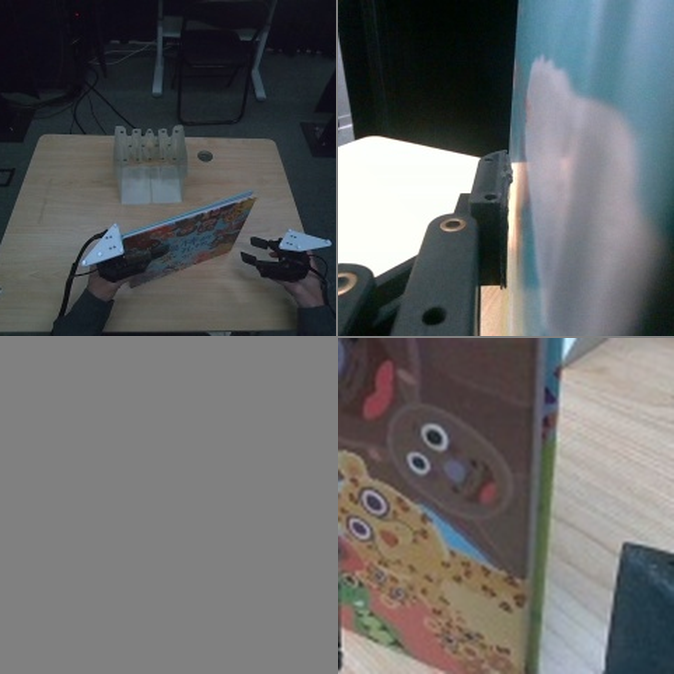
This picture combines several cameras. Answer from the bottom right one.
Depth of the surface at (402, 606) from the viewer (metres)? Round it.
roughly 0.18 metres
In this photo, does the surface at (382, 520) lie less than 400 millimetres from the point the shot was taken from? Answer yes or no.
yes
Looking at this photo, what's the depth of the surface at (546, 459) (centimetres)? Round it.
roughly 13 centimetres
